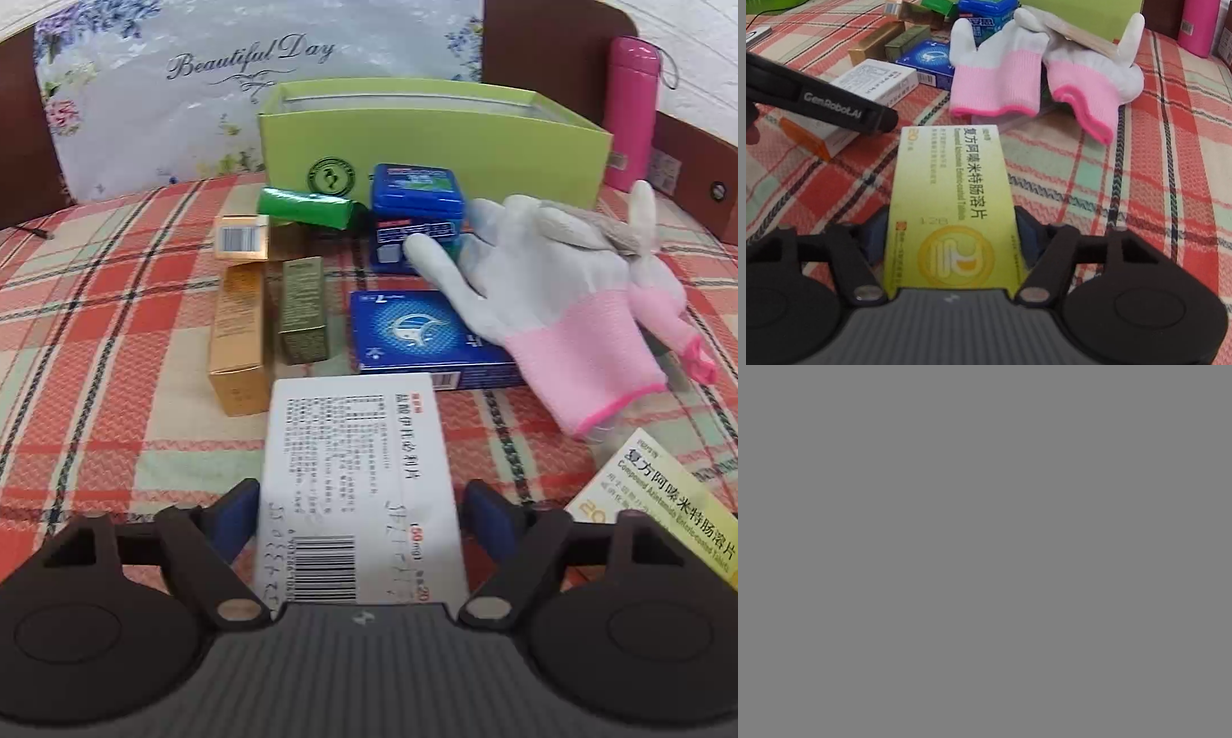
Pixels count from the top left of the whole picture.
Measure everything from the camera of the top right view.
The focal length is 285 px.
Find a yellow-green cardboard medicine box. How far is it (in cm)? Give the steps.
Position in the image: (950, 196)
Edges: (890, 211), (1014, 209)
Apparent size = sqrt((1014 - 890)^2 + (211 - 209)^2) = 124 px
True size ≈ 5.9 cm
Distance from the camera = focal length * true size / apparent size = 285 * 5.9 / 124 = 13.6 cm
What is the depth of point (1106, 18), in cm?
28.7
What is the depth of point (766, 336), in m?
0.036
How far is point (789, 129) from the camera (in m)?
0.213
